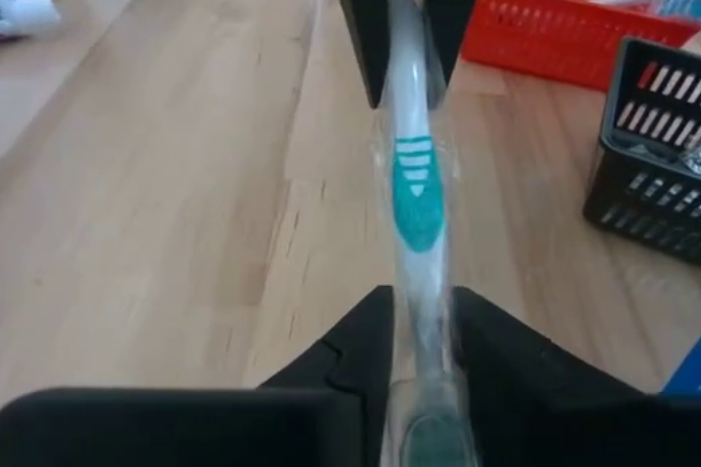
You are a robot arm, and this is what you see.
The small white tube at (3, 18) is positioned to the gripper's left.
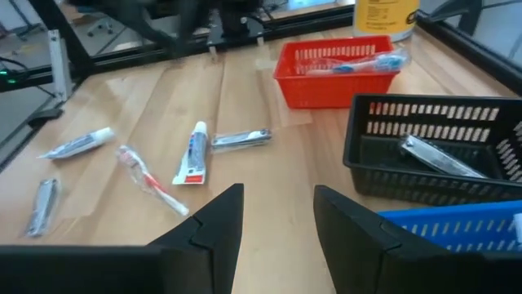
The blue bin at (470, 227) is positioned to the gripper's right.
